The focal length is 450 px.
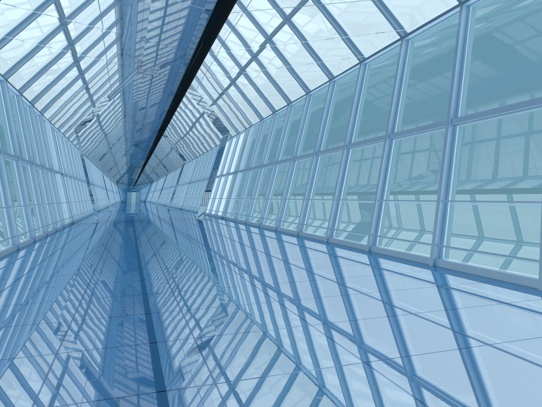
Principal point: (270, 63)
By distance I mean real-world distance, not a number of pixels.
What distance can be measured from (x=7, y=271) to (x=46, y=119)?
13.6 metres

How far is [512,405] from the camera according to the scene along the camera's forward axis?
237 centimetres

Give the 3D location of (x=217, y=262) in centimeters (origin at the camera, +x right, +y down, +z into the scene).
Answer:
(-91, 338, 763)

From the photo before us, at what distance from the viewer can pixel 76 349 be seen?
11.1 feet

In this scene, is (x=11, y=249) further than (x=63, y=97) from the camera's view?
No

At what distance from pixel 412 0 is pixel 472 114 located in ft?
6.92

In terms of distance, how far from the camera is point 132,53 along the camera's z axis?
28.5 feet

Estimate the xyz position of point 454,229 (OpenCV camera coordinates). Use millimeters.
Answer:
(16390, 14778, 39933)

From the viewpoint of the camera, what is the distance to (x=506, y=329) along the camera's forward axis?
364 centimetres

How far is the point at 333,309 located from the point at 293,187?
27554 mm

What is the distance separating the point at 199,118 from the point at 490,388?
14259 mm

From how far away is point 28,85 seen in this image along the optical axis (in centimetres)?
1332

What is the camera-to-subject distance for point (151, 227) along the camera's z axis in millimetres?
17001

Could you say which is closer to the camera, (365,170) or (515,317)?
(515,317)

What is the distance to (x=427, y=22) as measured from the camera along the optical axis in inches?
367

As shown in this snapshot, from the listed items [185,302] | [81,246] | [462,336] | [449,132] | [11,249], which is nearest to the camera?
[462,336]

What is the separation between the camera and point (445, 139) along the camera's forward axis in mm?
7544

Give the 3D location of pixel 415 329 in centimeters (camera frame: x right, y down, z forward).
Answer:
(119, 219, 369)

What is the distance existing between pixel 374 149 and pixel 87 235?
89.6ft

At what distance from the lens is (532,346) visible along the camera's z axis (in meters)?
3.25

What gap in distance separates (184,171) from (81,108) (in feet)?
85.7

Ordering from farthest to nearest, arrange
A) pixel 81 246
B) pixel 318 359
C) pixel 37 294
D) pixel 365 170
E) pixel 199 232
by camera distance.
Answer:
pixel 365 170, pixel 199 232, pixel 81 246, pixel 37 294, pixel 318 359

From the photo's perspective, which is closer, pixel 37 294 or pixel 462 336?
pixel 462 336
